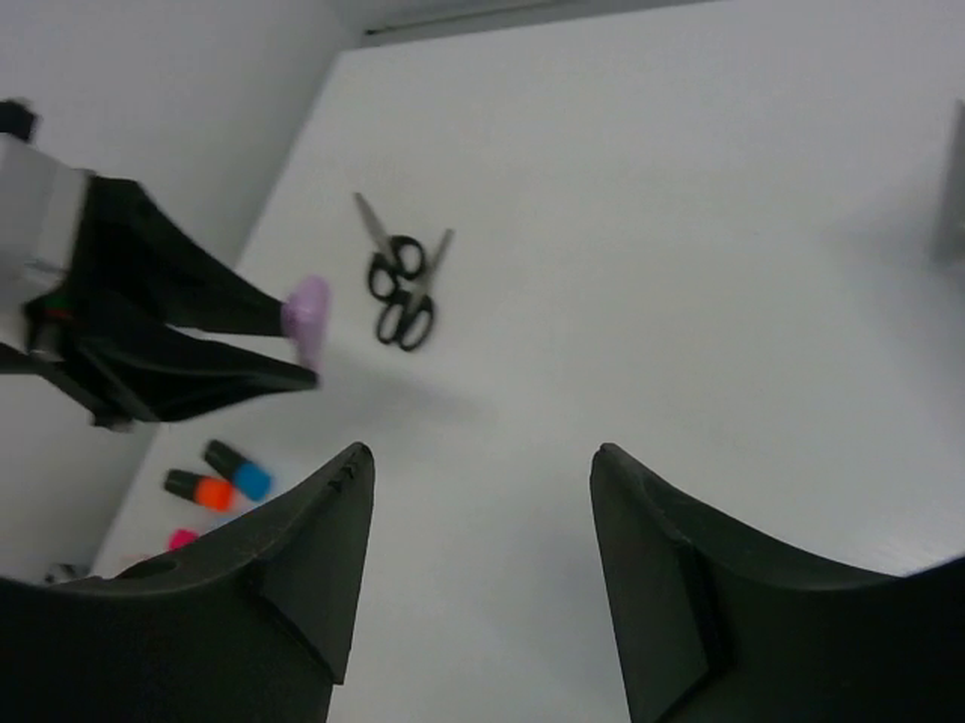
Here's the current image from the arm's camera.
Query: With the gripper at the image centre, which of its sides is more likely to bump the highlighter at (309, 318), right or left?
Result: left
Query: Which direction, left or right, do you sweep the scissors at (400, 285) to get it farther from the gripper, as the camera sees it?
Result: left
Query: In the camera image, if the gripper moves a little to the left, is it moving toward or away from the scissors at (400, 285)?
Result: toward
